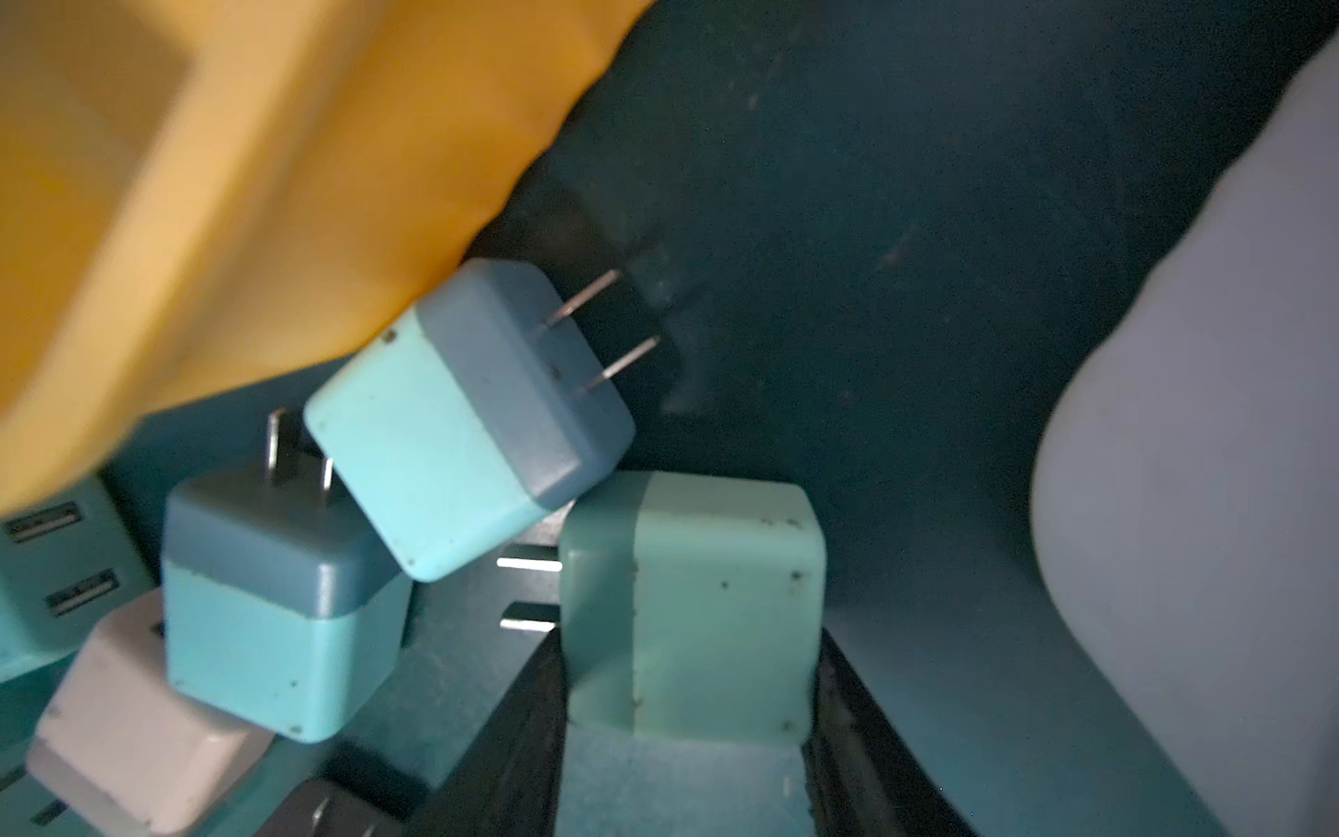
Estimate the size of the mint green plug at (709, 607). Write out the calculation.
Actual size ~ 4.5 cm
Opposite edges: (560, 597), (820, 616)
Size in pixels = sqrt((820 - 560)**2 + (616 - 597)**2) = 261 px
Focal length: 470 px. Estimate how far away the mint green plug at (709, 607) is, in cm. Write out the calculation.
Distance from the camera = focal length * actual size / size in pixels = 470 * 4.5 / 261 = 8.1 cm
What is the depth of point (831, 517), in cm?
10.0
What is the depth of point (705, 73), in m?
0.088
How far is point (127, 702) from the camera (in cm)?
10.1
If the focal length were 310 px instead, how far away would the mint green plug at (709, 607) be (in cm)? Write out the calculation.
Distance from the camera = focal length * actual size / size in pixels = 310 * 4.5 / 261 = 5.3 cm
